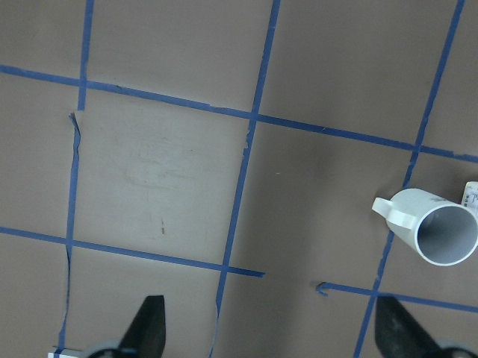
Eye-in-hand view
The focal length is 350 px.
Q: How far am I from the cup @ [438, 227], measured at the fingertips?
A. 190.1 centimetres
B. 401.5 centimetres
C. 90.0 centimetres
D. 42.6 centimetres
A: D.
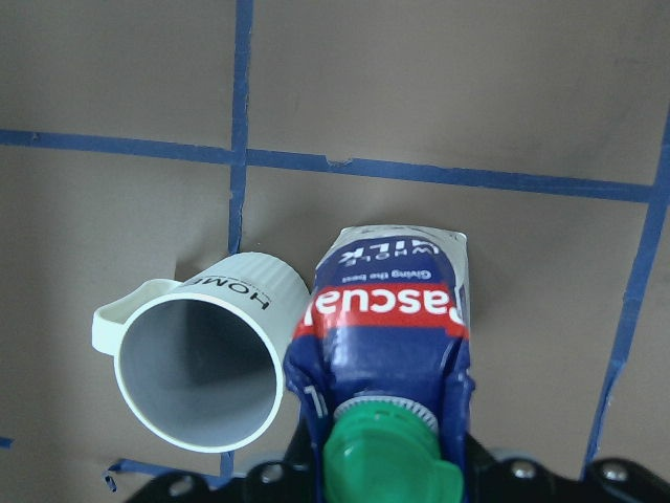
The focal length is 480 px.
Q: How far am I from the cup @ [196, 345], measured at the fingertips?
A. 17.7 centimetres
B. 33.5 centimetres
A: A.
